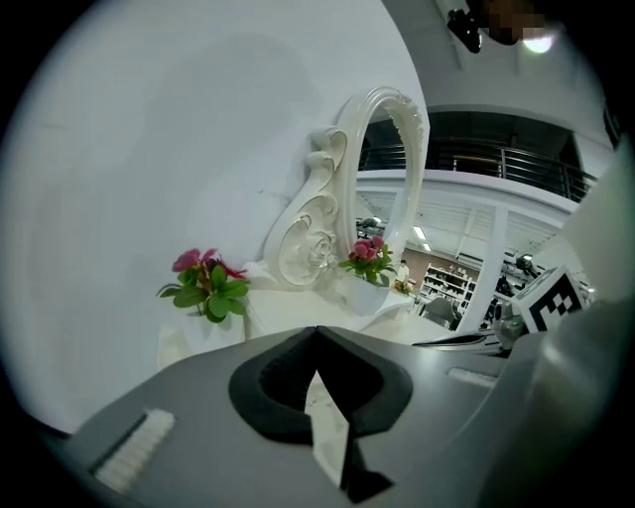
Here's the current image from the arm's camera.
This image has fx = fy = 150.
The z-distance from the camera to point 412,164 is fifty-three centimetres.
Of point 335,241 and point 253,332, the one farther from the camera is point 335,241.
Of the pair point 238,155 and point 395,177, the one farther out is point 395,177.
